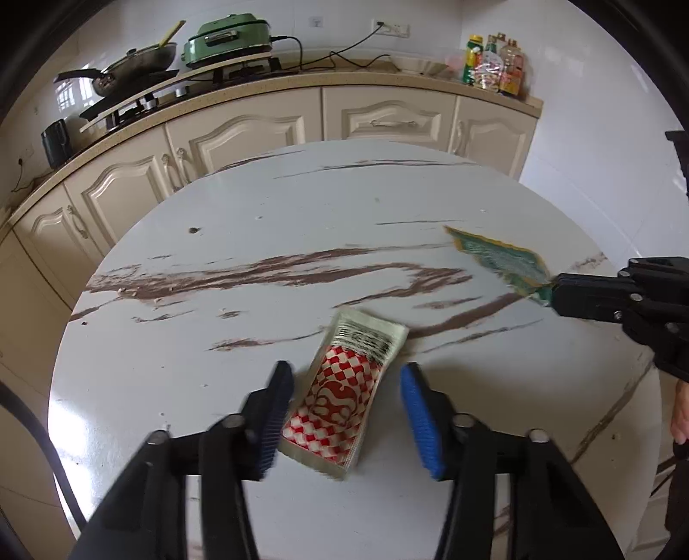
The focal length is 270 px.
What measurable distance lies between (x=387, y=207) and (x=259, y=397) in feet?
0.663

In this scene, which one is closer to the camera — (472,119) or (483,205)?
(483,205)

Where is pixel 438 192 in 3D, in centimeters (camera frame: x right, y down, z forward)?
(9.8, -11.8, 26.2)

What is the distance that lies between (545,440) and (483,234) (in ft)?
0.634

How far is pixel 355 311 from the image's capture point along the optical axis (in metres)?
0.157

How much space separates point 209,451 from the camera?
0.208 feet

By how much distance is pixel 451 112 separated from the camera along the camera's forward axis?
66.4 cm

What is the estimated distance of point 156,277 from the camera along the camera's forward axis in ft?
0.605

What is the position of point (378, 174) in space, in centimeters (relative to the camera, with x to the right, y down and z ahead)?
(3.8, -14.6, 28.6)

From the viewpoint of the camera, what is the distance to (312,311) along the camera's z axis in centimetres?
16.3

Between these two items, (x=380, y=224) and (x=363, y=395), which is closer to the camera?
(x=363, y=395)

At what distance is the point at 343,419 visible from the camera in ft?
0.395

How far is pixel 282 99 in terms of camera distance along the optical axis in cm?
55.2

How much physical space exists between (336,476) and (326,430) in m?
0.022

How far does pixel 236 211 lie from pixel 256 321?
136mm

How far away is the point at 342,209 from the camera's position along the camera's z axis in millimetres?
235

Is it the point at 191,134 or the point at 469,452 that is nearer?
the point at 469,452

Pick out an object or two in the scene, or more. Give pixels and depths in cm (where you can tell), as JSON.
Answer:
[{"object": "round white marble table", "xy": [258, 241], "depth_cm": 20.7}, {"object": "red-and-white checkered sachet", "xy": [344, 390], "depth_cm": 12.8}, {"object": "wrapper", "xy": [501, 258]}]
